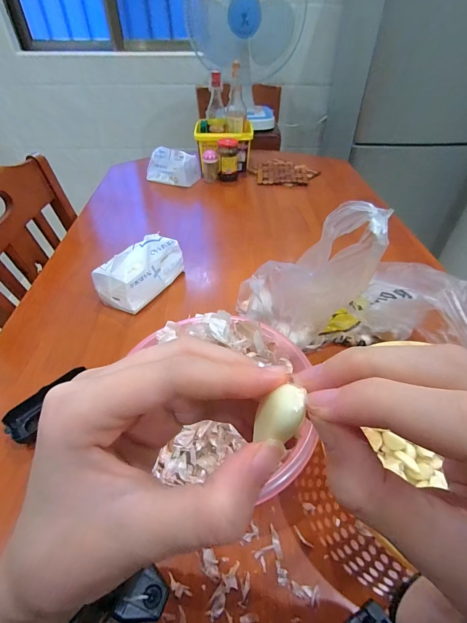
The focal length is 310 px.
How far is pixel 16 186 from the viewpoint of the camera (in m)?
0.693

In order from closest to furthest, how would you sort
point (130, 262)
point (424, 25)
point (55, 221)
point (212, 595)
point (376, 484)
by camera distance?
point (376, 484) < point (212, 595) < point (130, 262) < point (55, 221) < point (424, 25)

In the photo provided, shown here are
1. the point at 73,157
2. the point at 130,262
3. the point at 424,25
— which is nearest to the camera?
the point at 130,262

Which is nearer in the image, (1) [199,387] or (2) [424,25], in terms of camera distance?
(1) [199,387]

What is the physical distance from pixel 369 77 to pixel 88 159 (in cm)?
163.3

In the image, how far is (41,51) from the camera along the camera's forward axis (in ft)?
5.299

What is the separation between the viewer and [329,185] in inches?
38.57

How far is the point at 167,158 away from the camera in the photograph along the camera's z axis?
983 millimetres

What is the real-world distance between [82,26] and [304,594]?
232.6cm

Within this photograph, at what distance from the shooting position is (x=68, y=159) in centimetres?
188.1

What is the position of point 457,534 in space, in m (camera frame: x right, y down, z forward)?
(0.061, 0.061, 0.084)

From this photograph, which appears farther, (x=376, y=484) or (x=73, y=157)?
(x=73, y=157)

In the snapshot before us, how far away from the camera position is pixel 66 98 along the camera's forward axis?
1727mm

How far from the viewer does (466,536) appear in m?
0.083

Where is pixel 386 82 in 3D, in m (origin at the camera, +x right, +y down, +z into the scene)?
(0.758, -1.137, 1.536)

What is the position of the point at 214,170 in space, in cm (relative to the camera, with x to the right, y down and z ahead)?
(-6.1, -45.2, 99.4)

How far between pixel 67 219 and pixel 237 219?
46.5 cm

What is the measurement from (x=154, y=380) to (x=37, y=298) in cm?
60.5

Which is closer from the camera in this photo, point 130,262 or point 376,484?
point 376,484

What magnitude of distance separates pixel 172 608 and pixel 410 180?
5.805 feet

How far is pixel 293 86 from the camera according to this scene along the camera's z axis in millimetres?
1667

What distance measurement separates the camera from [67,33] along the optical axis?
63.20 inches

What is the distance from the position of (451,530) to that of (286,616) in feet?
0.940
